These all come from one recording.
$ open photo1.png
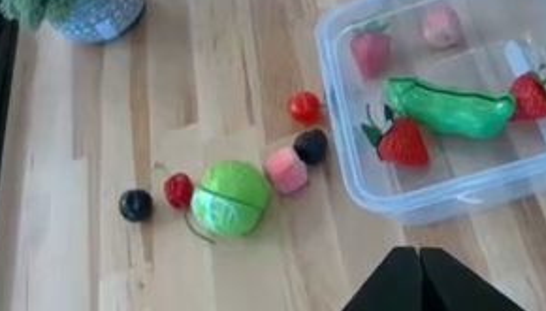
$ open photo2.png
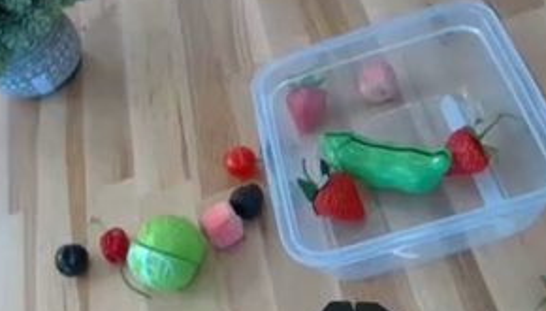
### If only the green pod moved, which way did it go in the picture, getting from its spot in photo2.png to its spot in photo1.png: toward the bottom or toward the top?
toward the top

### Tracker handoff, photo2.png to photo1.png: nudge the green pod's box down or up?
up

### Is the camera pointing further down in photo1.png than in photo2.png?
yes

